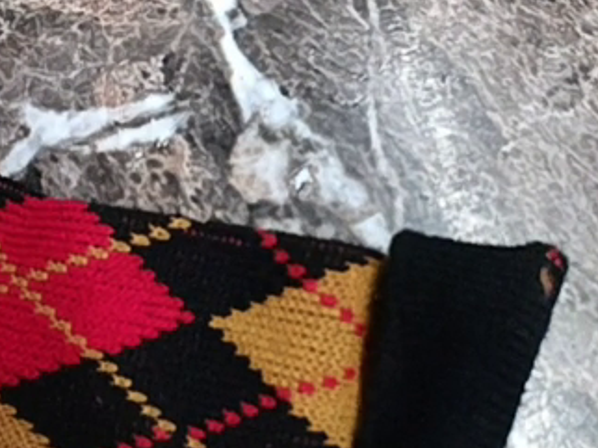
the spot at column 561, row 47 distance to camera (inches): 4.7
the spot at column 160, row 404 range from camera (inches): 3.7
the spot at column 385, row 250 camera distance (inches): 4.3
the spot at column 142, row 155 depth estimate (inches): 4.4
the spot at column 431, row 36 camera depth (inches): 4.7
